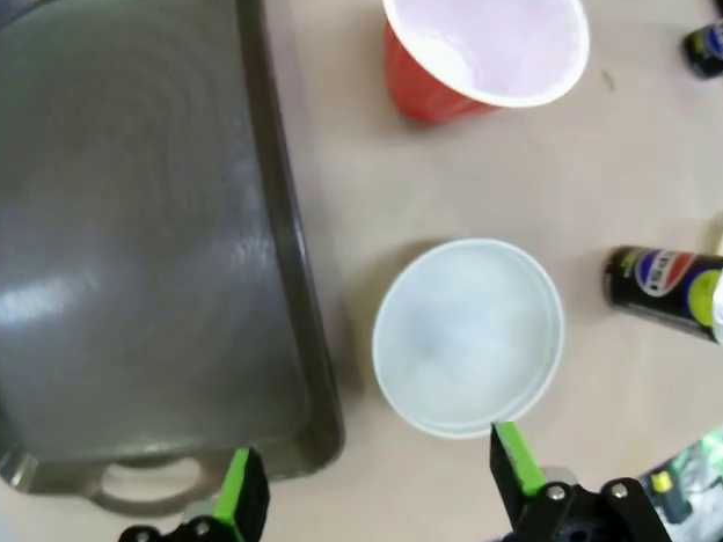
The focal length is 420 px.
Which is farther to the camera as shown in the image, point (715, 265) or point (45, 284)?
point (45, 284)

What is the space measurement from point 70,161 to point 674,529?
995 mm

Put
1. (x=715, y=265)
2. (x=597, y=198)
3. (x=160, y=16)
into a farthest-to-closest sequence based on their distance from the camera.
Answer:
(x=597, y=198), (x=160, y=16), (x=715, y=265)

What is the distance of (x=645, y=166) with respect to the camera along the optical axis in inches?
11.15

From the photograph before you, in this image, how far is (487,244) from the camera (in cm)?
24.5

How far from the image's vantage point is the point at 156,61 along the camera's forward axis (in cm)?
23.0

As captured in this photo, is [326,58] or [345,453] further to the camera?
[345,453]

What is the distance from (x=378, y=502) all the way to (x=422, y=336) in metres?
0.132

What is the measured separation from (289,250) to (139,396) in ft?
0.473

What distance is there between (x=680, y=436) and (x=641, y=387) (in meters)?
0.105

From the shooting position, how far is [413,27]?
0.813ft

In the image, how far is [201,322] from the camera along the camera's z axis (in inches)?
9.83

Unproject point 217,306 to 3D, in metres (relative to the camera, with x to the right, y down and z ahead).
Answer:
(-0.090, 0.022, 0.250)

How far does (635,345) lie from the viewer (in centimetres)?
29.5

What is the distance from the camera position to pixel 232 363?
0.255m

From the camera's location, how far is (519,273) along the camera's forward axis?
0.854 ft

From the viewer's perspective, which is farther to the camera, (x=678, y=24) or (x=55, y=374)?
(x=678, y=24)

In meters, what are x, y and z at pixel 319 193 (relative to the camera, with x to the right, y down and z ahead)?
(-0.026, -0.047, 0.255)

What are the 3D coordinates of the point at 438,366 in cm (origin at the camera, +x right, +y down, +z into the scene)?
(5.2, 6.4, 27.3)

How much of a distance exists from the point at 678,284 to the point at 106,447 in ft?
1.315

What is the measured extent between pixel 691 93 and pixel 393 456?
42.2cm

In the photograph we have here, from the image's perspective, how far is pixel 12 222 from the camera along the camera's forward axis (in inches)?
8.81

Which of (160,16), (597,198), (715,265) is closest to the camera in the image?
(715,265)
